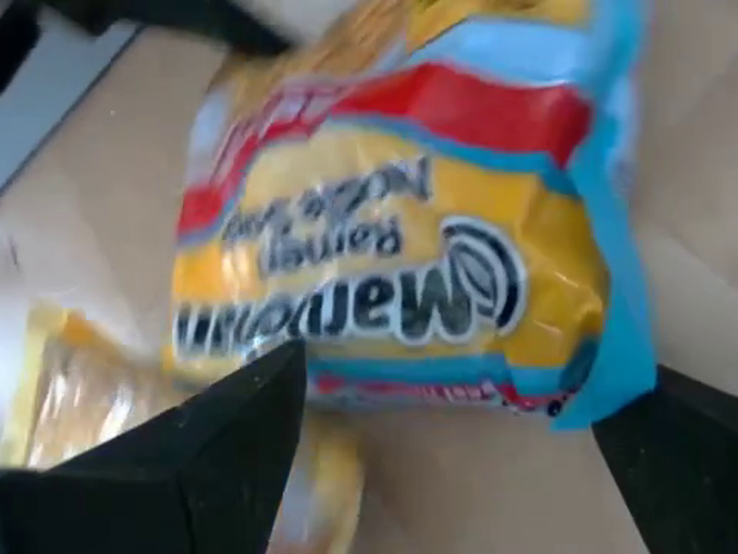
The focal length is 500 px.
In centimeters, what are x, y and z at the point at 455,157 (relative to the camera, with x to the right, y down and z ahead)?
(1.6, -2.1, 8.9)

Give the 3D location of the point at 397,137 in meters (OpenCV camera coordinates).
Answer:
(0.006, -0.027, 0.097)

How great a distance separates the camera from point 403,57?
10.5 centimetres

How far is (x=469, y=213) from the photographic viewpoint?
0.281ft

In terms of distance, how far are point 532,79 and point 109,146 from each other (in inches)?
8.15

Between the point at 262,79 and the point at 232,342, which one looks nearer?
the point at 232,342

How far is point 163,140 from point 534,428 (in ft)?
0.594

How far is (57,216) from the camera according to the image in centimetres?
24.6

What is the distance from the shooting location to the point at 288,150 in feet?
0.388

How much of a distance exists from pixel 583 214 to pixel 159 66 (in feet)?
0.685

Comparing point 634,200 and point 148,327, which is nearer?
point 634,200

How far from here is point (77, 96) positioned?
0.250m

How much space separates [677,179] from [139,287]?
184mm

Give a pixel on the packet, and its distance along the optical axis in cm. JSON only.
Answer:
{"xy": [392, 263], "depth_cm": 9.3}

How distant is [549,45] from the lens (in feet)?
0.288

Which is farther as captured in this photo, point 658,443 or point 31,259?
point 31,259

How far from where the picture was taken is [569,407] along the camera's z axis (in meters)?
0.082

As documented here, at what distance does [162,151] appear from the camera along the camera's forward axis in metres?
0.211
